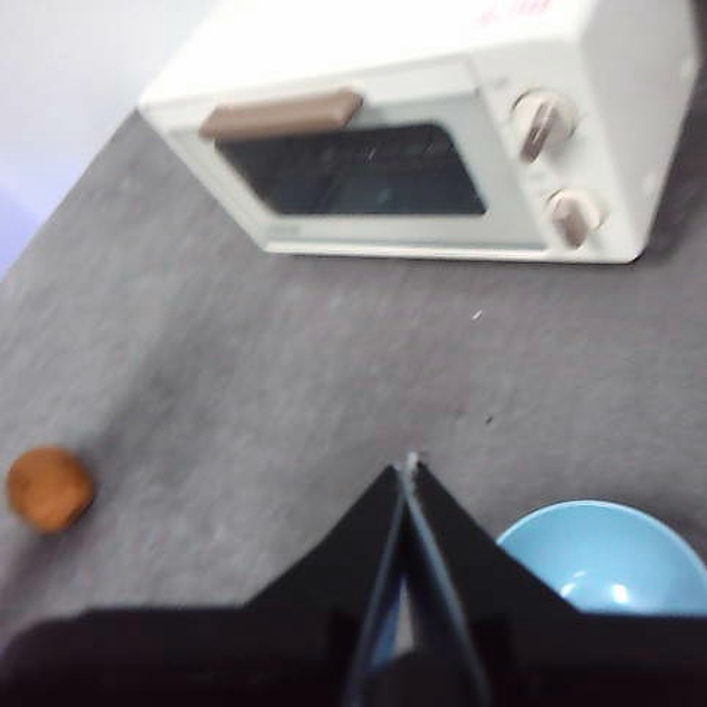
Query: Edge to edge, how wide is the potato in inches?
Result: 3 inches.
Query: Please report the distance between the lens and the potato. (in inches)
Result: 21 inches.
